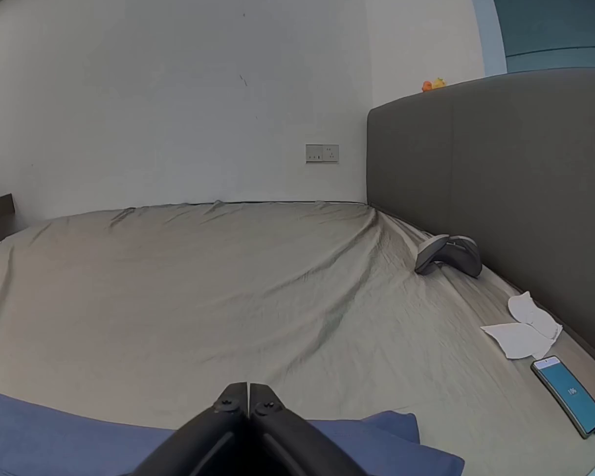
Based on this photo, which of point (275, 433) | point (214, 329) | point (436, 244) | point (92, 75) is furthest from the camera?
point (92, 75)

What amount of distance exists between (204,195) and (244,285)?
100.3cm

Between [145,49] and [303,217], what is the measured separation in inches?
48.46

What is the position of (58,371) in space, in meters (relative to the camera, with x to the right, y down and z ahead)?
(-0.334, 0.184, 0.258)

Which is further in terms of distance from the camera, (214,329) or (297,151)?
(297,151)

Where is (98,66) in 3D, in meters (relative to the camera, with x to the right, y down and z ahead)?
(-1.030, -1.004, 1.080)

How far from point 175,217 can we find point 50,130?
1066 millimetres

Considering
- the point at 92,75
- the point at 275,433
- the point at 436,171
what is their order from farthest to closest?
1. the point at 92,75
2. the point at 436,171
3. the point at 275,433

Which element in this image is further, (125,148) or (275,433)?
(125,148)

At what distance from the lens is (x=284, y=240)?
2.708 feet

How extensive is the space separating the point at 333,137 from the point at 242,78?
564mm

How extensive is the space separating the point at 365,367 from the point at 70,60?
1.95m

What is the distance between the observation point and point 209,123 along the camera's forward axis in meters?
1.31

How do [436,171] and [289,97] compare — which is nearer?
[436,171]

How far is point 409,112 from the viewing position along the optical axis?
37.63 inches

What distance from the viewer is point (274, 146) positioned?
1.40 metres

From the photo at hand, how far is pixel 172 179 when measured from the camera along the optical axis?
4.459ft

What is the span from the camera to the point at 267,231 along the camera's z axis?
0.92m

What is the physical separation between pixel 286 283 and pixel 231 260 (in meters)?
0.19

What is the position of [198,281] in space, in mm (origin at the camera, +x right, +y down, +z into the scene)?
(-211, 91, 561)

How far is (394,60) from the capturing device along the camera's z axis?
1.10 metres

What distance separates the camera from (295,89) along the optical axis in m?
1.32

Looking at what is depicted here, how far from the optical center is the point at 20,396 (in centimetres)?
19.4
